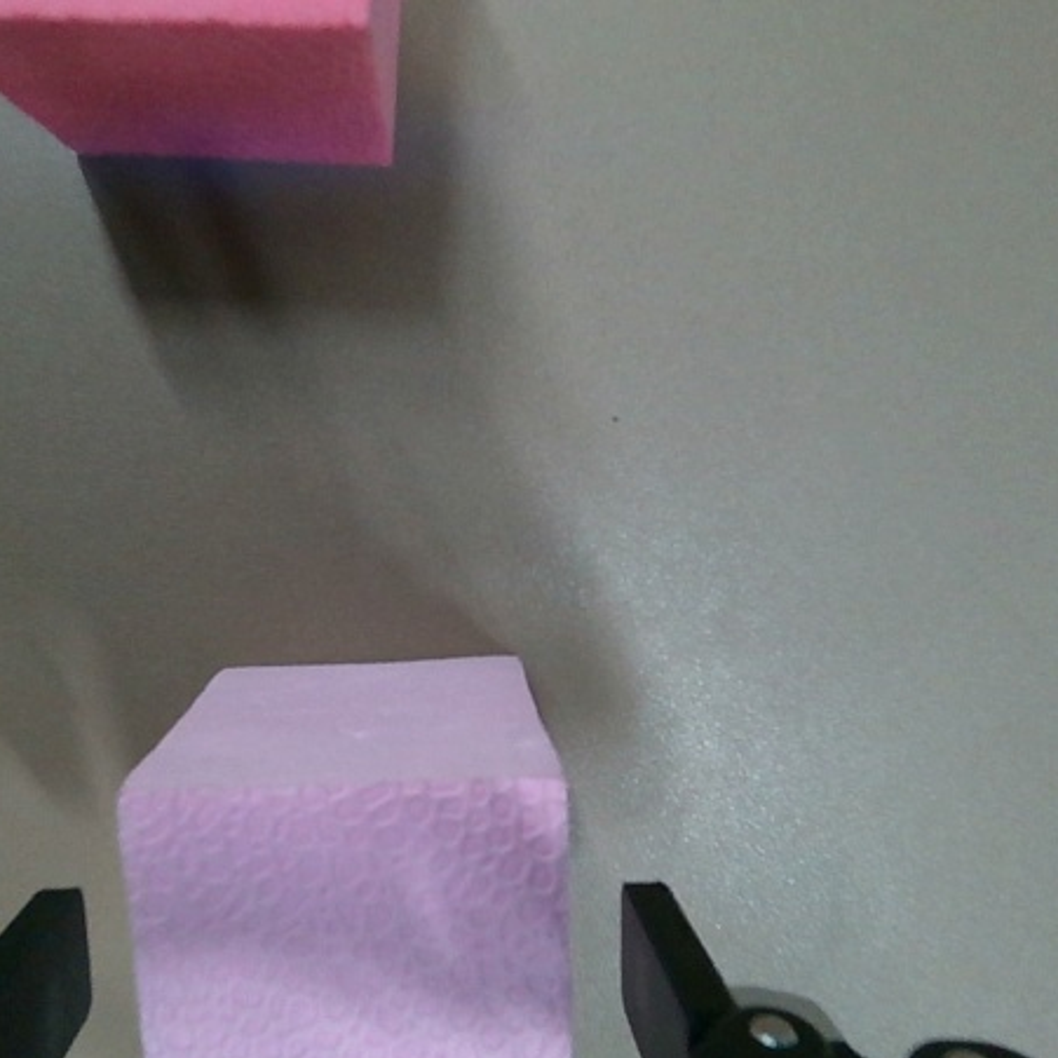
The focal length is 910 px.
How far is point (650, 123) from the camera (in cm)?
16.5
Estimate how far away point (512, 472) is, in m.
0.174
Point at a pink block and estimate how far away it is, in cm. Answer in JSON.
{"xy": [346, 831], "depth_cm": 12.0}
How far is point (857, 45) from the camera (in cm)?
16.2
